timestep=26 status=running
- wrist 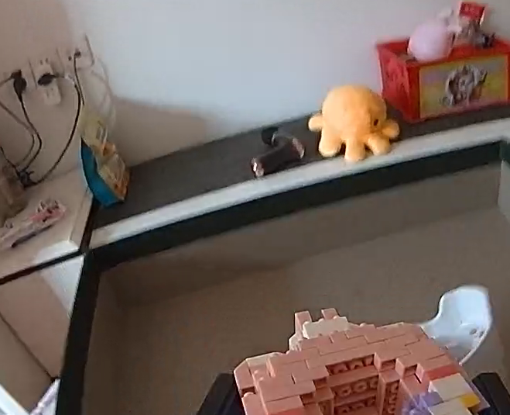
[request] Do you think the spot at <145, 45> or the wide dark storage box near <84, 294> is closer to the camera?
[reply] the wide dark storage box near <84, 294>
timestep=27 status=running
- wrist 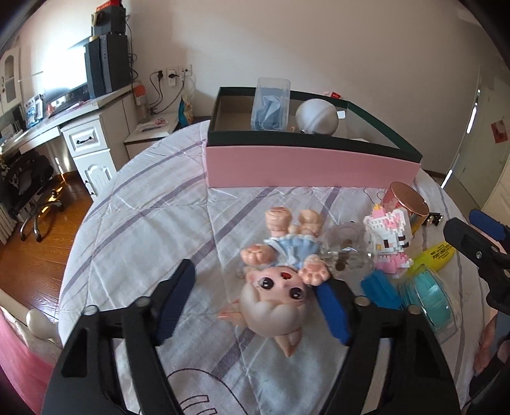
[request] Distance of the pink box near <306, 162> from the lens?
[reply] approx. 7.2 inches
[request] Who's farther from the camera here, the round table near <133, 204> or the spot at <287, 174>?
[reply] the spot at <287, 174>
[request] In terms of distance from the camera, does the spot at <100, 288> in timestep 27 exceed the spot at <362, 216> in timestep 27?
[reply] nope
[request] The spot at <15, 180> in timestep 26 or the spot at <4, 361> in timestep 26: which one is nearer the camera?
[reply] the spot at <4, 361> in timestep 26
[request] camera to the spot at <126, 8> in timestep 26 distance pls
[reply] approx. 42.9 inches
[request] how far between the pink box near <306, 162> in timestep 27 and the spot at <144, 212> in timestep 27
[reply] approx. 6.2 inches
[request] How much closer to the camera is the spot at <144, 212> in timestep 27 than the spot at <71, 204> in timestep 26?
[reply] 36.4 inches
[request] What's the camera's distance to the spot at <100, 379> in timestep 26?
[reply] approx. 9.2 inches
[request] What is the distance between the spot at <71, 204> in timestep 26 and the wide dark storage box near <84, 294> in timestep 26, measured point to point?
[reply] approx. 35.1 inches
